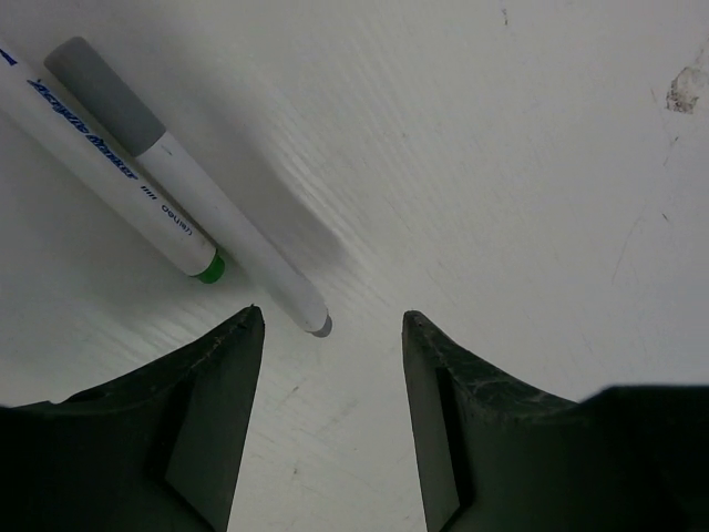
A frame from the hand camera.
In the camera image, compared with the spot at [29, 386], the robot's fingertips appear higher.
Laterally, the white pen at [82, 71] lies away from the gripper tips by 6.3 cm to the left.
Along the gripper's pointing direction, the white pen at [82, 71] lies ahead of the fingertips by 2.8 cm.
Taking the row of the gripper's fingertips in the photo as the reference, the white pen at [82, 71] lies above it.
